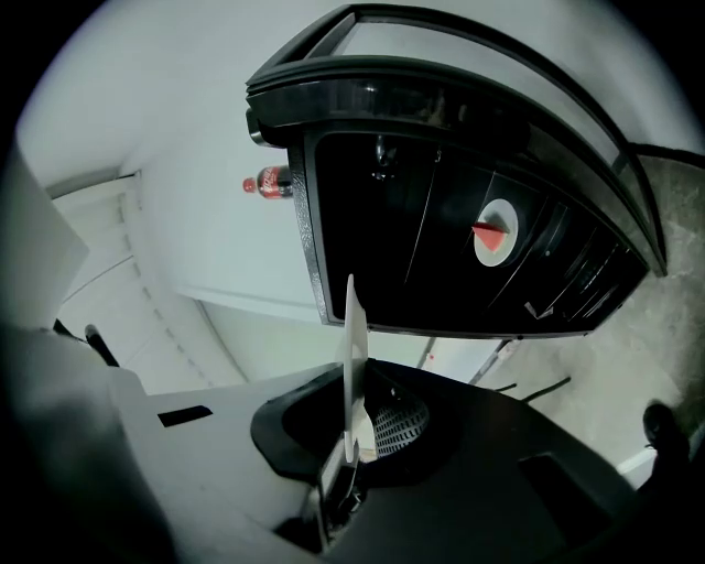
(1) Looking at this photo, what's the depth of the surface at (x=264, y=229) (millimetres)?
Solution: 647mm
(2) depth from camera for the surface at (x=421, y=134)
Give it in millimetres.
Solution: 119mm
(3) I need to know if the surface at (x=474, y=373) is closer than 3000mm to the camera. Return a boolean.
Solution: true
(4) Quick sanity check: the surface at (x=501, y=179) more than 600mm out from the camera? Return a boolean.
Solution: false
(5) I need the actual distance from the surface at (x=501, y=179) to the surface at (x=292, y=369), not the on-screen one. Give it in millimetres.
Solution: 1908mm
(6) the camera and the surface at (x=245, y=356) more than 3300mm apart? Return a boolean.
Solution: false
